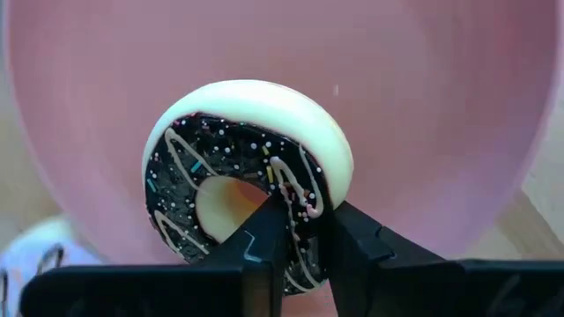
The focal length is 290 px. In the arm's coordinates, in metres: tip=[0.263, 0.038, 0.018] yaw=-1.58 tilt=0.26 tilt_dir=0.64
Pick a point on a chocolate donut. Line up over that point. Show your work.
Chocolate donut: at (251, 172)
Spot straight below the gripper: (309, 207)
Gap right in the image: about -0.017 m
Gap up in the image: about 0.017 m
Image right, in the arm's axes = (cos(yaw), sin(yaw)) = (cos(-1.58), sin(-1.58)) = (-0.009, -1.000)
Image up, in the arm's axes = (-sin(yaw), cos(yaw)) = (1.000, -0.009)
Move = gap right * image right + gap up * image up = -0.017 * (-0.009, -1.000) + 0.017 * (1.000, -0.009) = (0.017, 0.017) m
New position = tip + move = (0.263, 0.038) + (0.017, 0.017) = (0.280, 0.055) m
Distance to move = sqrt(0.017^2 + 0.017^2) = 0.024 m
Already lined up (within 0.02 m)? 0.024 >= 0.02, so no
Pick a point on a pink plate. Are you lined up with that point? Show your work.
Pink plate: at (441, 106)
Spot straight below the gripper: (309, 207)
Gap right in the image: about 0.058 m
Gap up in the image: about 0.040 m
Image right, in the arm's axes = (cos(yaw), sin(yaw)) = (cos(-1.58), sin(-1.58)) = (-0.009, -1.000)
Image up, in the arm's axes = (-sin(yaw), cos(yaw)) = (1.000, -0.009)
Move = gap right * image right + gap up * image up = 0.058 * (-0.009, -1.000) + 0.040 * (1.000, -0.009) = (0.039, -0.058) m
New position = tip + move = (0.263, 0.038) + (0.039, -0.058) = (0.302, -0.020) m
Distance to move = sqrt(0.039^2 + (-0.058)^2) = 0.070 m
Lined up (within 0.02 m)? 0.070 >= 0.02, so no
